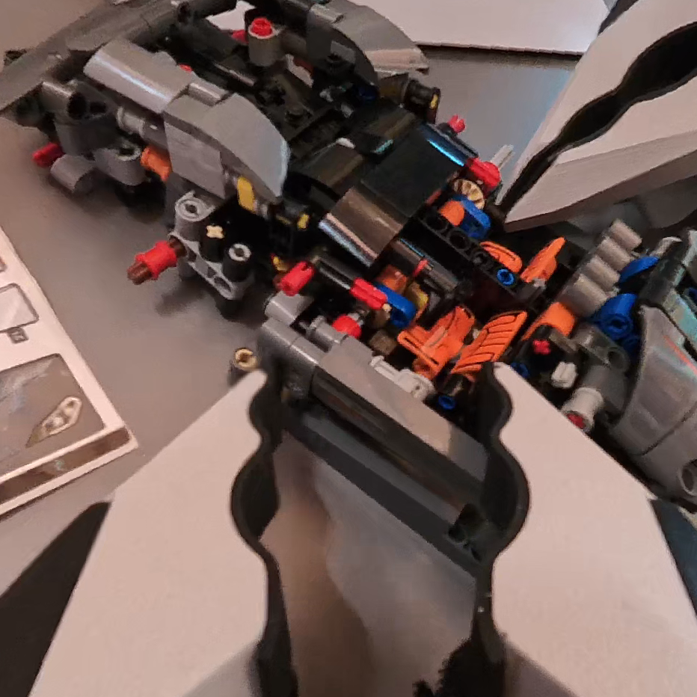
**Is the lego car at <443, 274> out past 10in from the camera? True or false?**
false

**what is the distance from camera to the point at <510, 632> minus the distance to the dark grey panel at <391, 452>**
-3.1in

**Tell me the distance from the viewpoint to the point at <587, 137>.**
7.5in

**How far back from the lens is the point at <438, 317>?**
6.2in

